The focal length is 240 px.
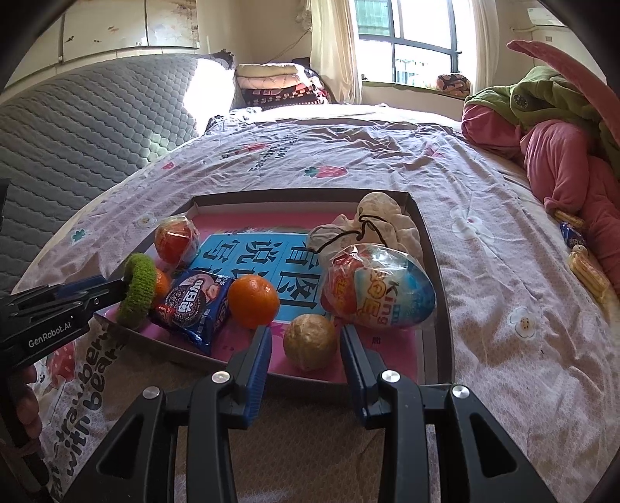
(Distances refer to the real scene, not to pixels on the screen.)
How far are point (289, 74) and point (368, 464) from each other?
200.2 centimetres

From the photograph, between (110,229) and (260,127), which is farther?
(260,127)

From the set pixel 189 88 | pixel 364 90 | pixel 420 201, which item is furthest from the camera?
pixel 364 90

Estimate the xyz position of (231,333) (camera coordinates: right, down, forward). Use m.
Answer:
(-0.056, 0.046, 0.164)

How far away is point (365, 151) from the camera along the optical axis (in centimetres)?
47.4

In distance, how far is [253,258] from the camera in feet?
0.753

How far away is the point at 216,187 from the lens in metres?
0.394

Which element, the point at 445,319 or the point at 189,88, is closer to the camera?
the point at 445,319

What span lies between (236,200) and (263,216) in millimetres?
50

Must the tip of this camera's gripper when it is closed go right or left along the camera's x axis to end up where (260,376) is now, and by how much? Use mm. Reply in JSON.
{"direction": "left", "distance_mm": 20}

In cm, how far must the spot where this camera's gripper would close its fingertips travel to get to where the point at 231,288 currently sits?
6.4

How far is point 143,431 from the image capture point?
0.044 metres

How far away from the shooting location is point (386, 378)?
73mm

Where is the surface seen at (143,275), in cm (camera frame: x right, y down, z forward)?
(-12.8, 0.3, 15.3)

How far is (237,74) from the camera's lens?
4.234 feet

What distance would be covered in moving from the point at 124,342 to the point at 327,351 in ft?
0.572

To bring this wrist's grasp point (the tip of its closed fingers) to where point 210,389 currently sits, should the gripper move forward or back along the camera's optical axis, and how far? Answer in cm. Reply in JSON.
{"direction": "back", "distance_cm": 6.2}

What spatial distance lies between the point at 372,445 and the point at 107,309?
264mm

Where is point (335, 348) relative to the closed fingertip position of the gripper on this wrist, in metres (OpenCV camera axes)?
(0.015, 0.007, 0.001)

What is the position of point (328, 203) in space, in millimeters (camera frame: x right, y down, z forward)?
(25, -82, 281)

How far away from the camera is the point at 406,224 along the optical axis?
19.1 cm

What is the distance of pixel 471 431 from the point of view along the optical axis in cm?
4.5

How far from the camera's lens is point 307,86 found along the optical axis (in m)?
1.403

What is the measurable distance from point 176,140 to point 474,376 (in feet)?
4.121

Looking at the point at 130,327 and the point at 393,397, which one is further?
the point at 130,327

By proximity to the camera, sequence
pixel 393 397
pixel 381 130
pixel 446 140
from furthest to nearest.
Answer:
pixel 381 130
pixel 446 140
pixel 393 397

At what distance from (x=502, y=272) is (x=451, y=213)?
11.4 centimetres
